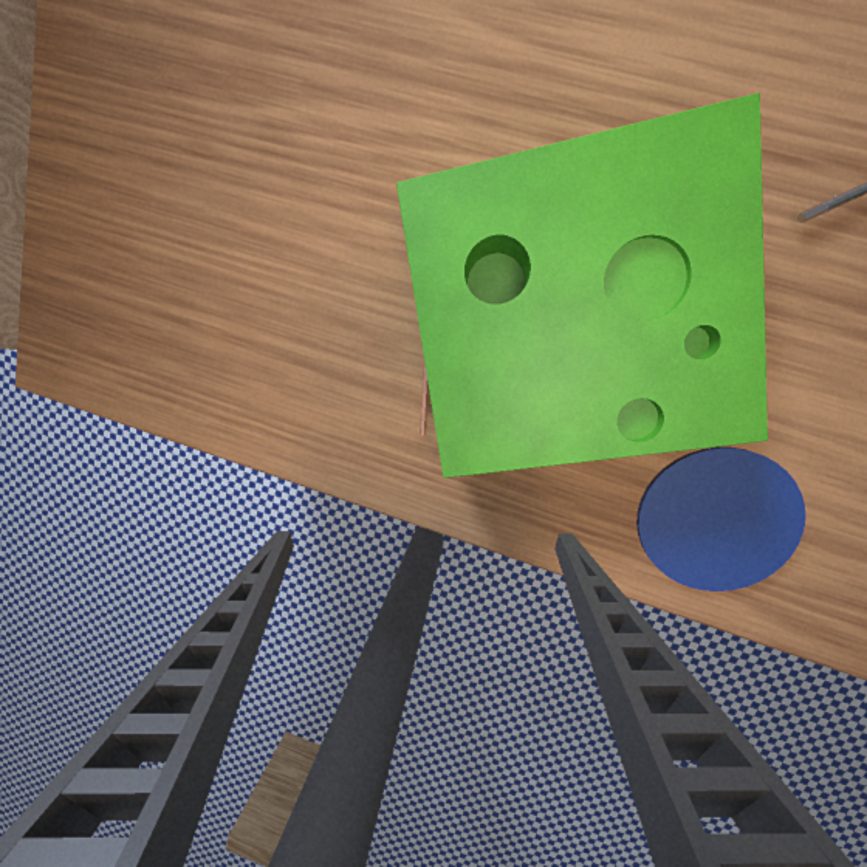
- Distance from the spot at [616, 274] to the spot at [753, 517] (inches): 6.6 in
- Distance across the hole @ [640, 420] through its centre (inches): 0.8 in
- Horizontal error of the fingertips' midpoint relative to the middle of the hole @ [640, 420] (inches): 3.7 in
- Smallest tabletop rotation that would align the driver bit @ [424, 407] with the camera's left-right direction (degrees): 87 degrees
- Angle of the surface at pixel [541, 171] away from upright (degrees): 90 degrees
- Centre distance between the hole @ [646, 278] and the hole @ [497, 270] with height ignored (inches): 2.6 in
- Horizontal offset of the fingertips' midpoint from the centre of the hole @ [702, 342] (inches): 5.1 in
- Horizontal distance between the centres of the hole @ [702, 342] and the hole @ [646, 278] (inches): 1.5 in
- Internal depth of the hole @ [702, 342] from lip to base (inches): 0.4 in
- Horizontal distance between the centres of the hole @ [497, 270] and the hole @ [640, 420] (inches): 3.9 in
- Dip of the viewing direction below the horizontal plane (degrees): 77 degrees
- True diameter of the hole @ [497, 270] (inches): 1.2 in
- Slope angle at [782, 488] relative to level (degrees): 0 degrees
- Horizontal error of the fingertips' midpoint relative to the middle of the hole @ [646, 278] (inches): 4.9 in
